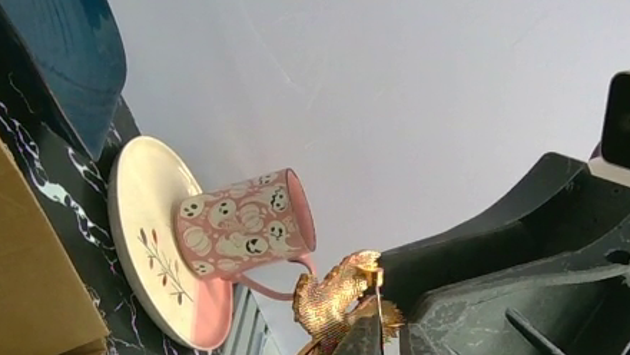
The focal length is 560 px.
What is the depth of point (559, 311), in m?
0.189
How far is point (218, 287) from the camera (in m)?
0.593
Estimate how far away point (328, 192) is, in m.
0.671
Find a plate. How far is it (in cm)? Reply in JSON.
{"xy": [149, 179], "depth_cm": 51.1}
